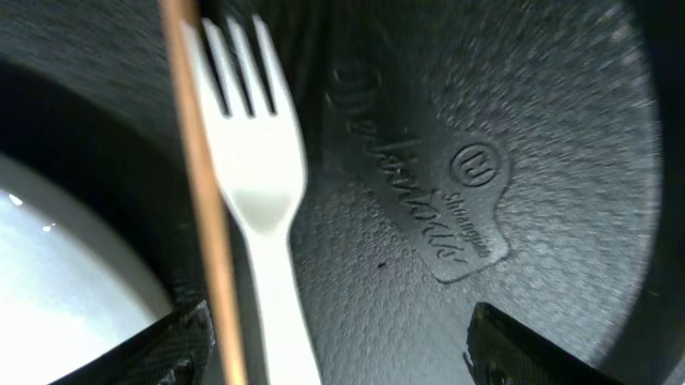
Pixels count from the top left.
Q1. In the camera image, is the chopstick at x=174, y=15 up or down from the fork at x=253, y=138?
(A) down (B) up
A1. B

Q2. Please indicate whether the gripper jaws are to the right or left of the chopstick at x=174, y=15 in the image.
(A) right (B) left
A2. A

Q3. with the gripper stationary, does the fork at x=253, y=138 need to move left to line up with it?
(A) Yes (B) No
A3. B

